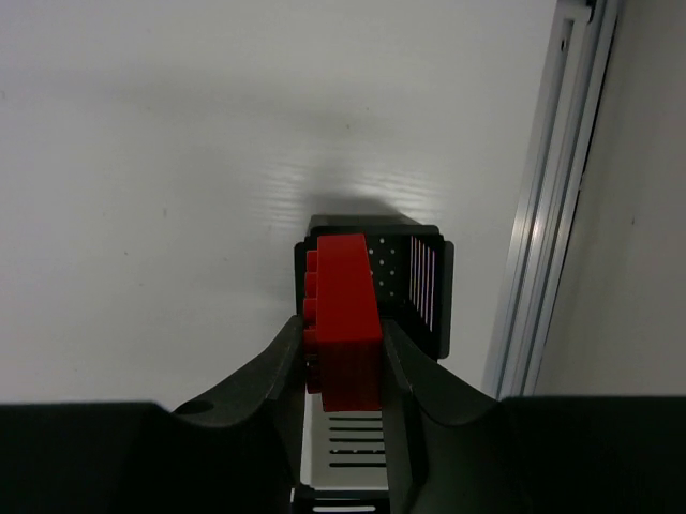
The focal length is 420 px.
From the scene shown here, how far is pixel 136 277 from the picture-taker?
0.329 meters

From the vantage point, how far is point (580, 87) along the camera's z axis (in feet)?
1.082

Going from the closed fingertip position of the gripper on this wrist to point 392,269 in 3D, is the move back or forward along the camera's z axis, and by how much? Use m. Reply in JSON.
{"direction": "forward", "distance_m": 0.186}

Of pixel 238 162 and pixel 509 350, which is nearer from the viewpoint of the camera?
pixel 238 162

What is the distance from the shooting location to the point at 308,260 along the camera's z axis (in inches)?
6.20

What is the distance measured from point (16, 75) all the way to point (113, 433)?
36.7 centimetres

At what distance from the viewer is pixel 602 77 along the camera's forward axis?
33.1 centimetres

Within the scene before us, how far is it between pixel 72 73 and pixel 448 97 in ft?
0.886

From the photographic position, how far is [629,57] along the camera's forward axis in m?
0.325

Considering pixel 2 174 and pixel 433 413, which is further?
pixel 2 174

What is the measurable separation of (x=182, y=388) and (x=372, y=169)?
0.238m

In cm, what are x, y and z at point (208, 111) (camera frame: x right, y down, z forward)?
(-10.3, -11.0, 30.5)

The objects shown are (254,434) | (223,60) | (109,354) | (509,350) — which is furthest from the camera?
(509,350)

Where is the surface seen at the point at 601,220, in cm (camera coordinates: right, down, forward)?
(20.4, -3.5, 34.1)

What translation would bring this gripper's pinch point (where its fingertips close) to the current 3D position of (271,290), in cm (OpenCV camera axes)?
(-6.0, 0.1, 18.9)

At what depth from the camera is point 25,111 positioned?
0.297m

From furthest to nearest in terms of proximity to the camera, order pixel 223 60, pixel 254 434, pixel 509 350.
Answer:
pixel 509 350
pixel 223 60
pixel 254 434

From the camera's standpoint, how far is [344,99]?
309 mm

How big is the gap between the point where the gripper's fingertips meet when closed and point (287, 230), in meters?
0.190

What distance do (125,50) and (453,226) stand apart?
271 mm

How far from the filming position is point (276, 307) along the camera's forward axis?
34.1 centimetres

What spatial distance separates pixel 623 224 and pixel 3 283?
1.564ft

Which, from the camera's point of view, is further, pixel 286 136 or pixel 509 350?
pixel 509 350

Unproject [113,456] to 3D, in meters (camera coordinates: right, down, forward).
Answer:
(-0.018, 0.015, 0.031)

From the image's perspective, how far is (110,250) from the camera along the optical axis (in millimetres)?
323

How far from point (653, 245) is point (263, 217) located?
278 millimetres

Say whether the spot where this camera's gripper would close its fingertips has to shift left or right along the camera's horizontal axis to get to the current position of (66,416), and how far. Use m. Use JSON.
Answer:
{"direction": "left", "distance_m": 0.020}
